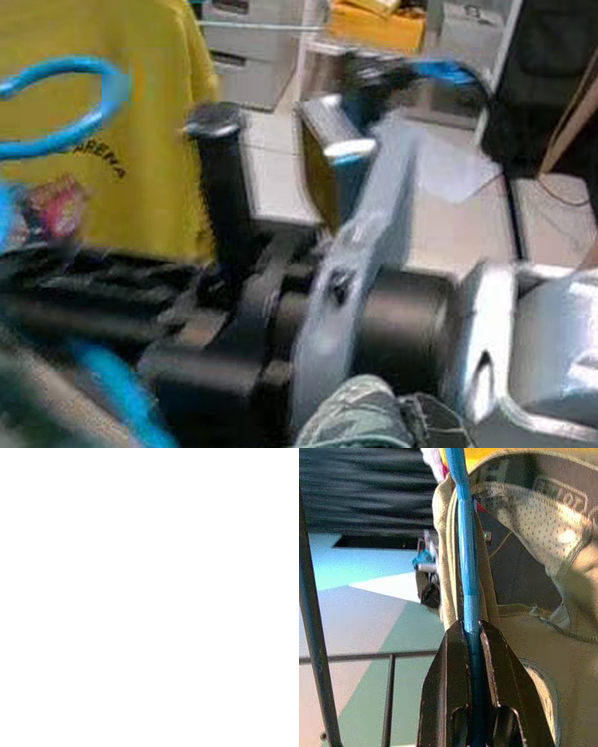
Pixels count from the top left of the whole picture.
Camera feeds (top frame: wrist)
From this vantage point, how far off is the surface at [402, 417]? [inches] 3.6 in
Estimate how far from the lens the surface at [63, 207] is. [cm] 49.4 cm
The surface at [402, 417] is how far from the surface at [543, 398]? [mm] 83 mm
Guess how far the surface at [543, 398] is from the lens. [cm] 15.8 cm
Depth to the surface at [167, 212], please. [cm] 54.7 cm
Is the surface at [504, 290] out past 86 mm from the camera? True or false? True
